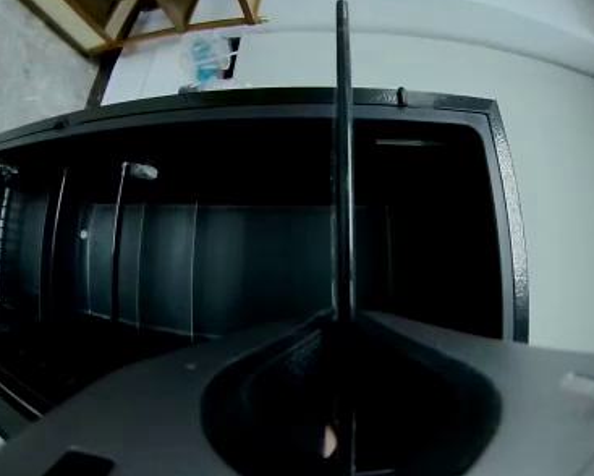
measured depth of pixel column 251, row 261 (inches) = 20.0
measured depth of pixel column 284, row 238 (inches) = 19.8
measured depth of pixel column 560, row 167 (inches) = 25.7
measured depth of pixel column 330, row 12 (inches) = 26.1
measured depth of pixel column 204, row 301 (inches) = 20.1
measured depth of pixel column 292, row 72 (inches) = 30.6
